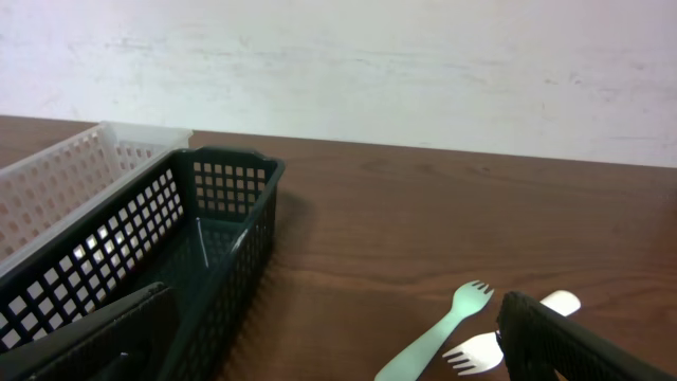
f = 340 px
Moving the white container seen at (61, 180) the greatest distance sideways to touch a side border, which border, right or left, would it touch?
right
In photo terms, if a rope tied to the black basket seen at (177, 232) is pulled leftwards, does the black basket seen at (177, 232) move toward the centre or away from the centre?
away from the centre
